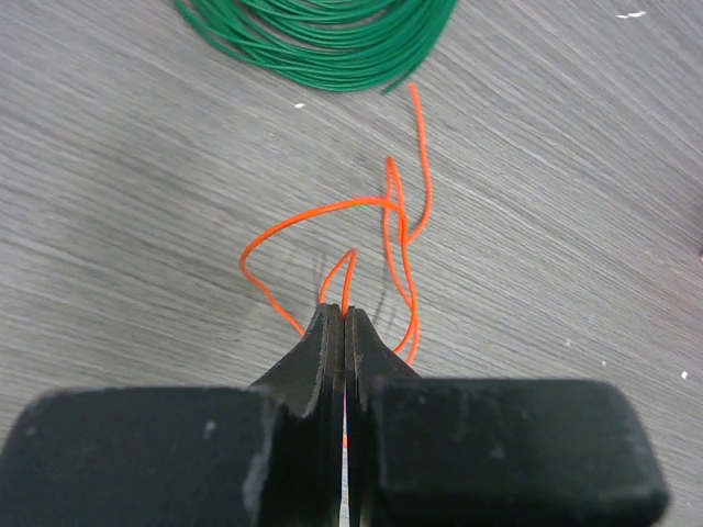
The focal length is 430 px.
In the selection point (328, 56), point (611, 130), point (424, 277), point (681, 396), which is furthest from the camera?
point (681, 396)

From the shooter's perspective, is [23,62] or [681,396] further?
[681,396]

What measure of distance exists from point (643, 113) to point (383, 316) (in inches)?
8.35

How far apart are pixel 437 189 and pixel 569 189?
0.089m

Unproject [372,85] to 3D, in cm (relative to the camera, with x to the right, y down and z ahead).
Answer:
(0.9, -8.3, 19.7)

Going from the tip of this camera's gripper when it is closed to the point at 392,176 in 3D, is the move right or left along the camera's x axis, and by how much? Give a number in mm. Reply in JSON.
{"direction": "right", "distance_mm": 23}

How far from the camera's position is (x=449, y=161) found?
0.219 metres

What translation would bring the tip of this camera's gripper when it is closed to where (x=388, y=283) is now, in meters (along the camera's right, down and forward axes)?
(0.021, -0.010, 0.062)

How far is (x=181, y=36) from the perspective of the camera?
0.561 ft

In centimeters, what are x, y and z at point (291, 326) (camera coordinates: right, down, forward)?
(-2.7, 2.7, 19.5)

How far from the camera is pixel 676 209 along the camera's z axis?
0.926 ft

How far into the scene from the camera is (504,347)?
23.8cm

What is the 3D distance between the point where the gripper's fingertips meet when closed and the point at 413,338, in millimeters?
79

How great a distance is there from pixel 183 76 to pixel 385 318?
0.453 feet

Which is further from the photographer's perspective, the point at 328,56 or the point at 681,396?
the point at 681,396

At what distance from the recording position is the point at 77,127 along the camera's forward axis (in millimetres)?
161

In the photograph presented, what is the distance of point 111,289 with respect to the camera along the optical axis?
16.8cm

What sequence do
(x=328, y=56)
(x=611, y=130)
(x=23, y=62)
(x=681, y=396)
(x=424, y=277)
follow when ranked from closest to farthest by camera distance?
(x=23, y=62), (x=328, y=56), (x=424, y=277), (x=611, y=130), (x=681, y=396)

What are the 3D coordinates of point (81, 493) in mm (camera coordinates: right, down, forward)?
(-19, 16, 29)

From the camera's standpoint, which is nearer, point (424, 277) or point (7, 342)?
point (7, 342)

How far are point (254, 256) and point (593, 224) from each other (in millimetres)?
201

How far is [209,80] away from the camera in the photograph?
0.577 ft

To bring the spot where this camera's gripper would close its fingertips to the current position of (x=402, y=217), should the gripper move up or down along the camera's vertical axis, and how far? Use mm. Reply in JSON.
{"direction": "up", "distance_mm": 42}

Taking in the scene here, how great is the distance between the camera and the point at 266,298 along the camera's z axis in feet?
0.624

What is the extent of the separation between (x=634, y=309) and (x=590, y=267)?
4.9 centimetres

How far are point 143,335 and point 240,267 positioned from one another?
47mm

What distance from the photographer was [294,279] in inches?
7.64
